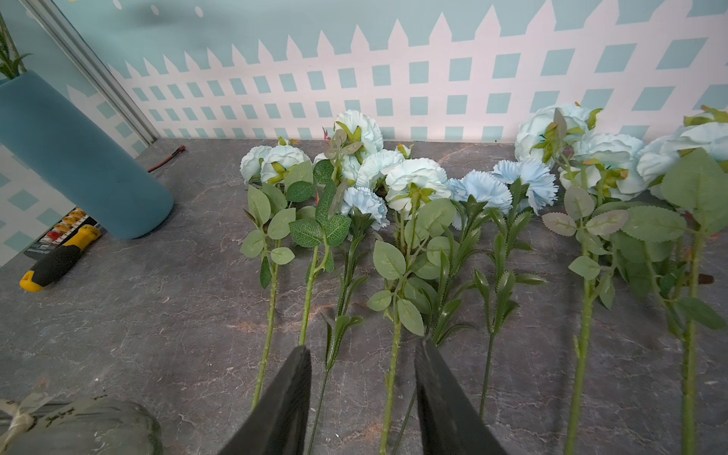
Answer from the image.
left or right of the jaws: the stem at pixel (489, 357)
right
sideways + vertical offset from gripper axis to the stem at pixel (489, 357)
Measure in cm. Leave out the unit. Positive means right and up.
[11.3, -11.0]
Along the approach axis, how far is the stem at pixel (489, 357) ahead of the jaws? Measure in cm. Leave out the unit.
8.6
